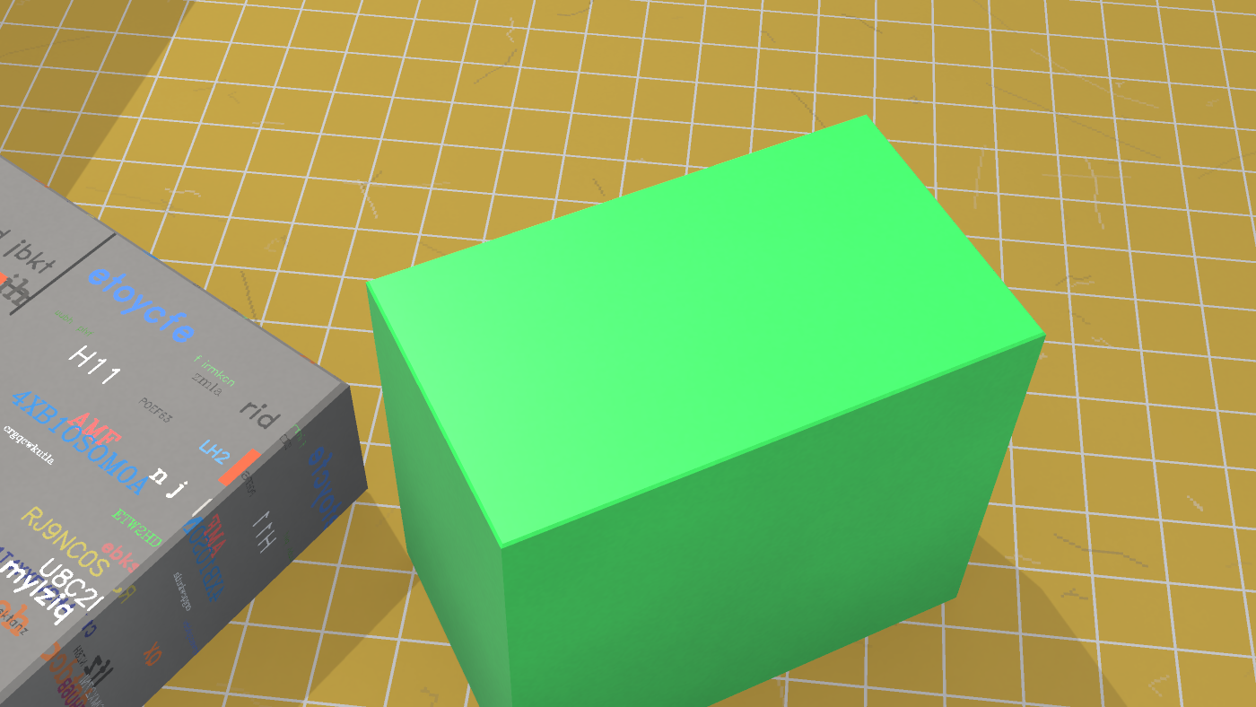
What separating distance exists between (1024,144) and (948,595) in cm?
9.9

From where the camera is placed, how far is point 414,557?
0.793 feet

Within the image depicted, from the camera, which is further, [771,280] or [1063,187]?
[1063,187]

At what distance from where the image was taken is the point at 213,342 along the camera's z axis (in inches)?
9.30

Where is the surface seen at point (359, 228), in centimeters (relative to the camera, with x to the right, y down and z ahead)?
(-4.6, -2.1, 28.7)

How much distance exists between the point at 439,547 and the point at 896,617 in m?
0.068

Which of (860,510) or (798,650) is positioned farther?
(798,650)

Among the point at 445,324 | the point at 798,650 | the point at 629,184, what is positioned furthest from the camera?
the point at 629,184

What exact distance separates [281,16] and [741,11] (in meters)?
0.089

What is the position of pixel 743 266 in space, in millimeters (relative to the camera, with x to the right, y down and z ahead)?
(14, -10, 202)

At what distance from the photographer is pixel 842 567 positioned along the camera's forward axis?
0.219 m

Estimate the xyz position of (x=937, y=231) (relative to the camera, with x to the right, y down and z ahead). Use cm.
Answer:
(3.8, -1.5, 20.6)

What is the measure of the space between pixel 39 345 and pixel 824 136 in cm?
11.3

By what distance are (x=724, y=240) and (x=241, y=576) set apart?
8.5 centimetres

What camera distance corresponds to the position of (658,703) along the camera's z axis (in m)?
0.224

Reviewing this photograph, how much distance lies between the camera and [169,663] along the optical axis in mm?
230

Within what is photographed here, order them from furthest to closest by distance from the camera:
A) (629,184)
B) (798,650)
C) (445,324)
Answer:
1. (629,184)
2. (798,650)
3. (445,324)

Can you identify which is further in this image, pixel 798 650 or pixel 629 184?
pixel 629 184

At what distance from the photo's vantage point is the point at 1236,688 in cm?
23.6

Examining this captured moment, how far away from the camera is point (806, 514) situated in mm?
203

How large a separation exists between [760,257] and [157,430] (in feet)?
0.282

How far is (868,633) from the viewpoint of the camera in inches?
9.41

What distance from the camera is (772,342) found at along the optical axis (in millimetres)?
194
